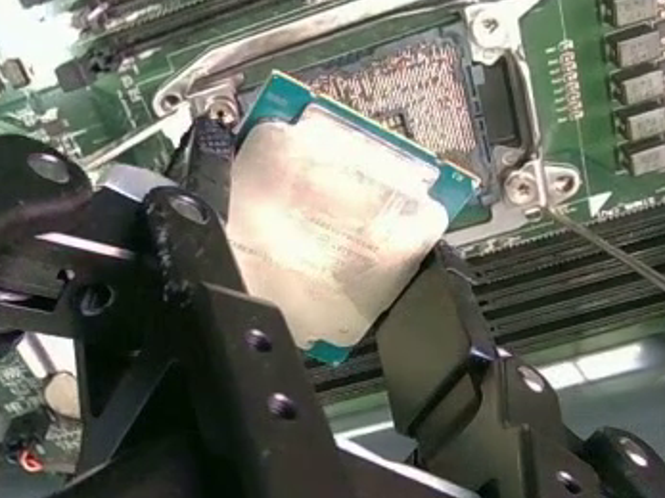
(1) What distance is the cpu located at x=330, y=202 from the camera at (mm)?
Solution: Roughly 141 mm.
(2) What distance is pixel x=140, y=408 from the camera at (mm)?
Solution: Roughly 90 mm.
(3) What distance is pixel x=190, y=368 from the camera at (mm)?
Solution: Roughly 83 mm.
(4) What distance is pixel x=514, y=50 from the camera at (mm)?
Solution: Roughly 193 mm.
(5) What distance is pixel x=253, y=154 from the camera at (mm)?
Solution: Roughly 135 mm.
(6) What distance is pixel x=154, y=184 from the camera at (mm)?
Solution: Roughly 122 mm.
